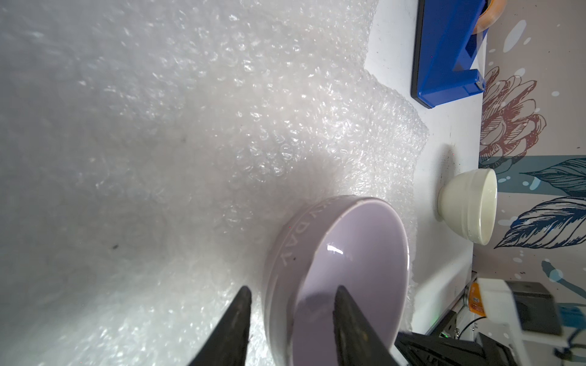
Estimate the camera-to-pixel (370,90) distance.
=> 219mm.
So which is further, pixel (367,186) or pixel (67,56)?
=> Pixel (367,186).
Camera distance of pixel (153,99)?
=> 105mm.
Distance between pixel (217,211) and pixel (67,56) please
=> 93mm.
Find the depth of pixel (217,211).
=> 129mm.
